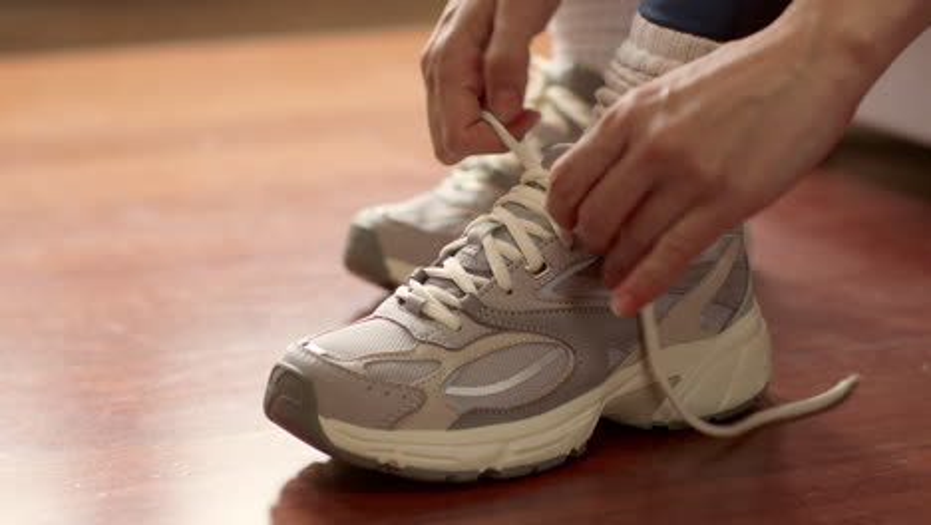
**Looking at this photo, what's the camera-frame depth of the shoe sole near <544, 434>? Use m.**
1.059

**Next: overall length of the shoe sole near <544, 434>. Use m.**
0.260

